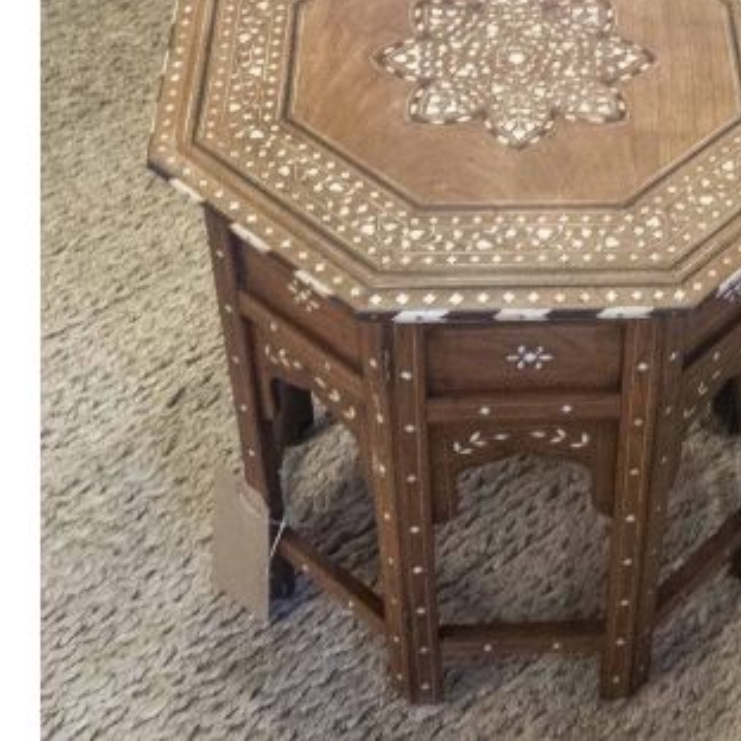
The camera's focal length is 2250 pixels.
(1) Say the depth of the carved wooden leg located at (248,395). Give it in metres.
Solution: 1.70
